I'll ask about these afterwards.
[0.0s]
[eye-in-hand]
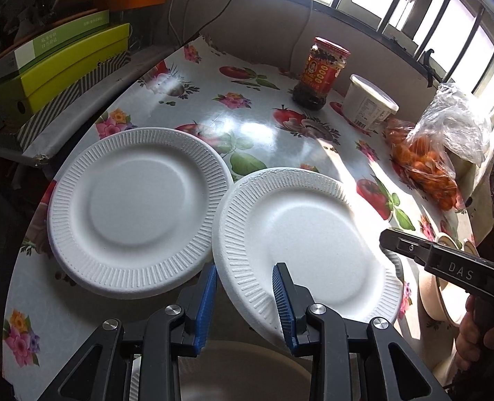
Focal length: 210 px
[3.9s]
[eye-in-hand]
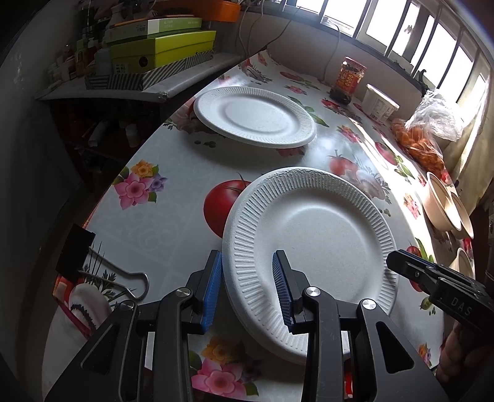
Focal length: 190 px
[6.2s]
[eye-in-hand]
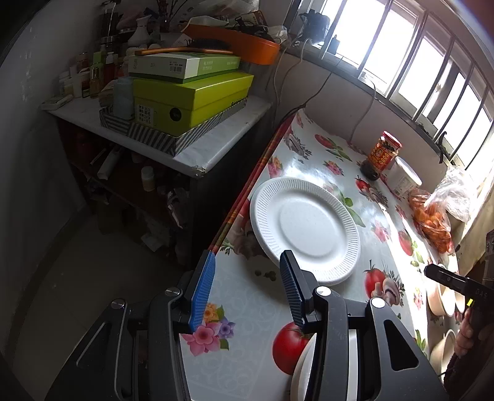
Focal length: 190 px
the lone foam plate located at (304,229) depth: 9.9 inches
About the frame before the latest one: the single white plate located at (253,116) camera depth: 9.8 inches
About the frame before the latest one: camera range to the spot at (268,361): 4.0 inches
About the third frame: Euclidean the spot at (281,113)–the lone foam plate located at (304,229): 20.5 inches
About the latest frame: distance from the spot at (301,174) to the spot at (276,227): 5.9 inches
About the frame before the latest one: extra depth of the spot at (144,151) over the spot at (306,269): 1.5 inches
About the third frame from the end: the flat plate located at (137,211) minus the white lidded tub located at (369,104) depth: -6.5 inches
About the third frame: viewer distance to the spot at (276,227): 9.3 inches
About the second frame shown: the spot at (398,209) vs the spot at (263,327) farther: The spot at (398,209)
